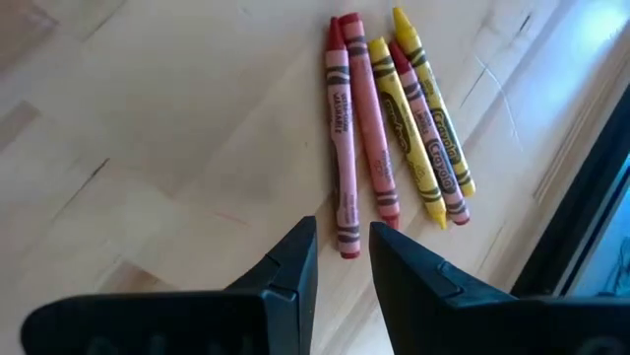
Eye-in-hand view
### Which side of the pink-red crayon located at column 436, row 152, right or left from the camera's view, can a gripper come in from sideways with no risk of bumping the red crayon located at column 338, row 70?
right

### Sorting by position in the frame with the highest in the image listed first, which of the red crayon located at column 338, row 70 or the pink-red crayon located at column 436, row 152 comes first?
the red crayon

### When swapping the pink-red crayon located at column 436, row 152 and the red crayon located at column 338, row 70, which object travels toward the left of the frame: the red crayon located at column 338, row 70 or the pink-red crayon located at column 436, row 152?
the pink-red crayon

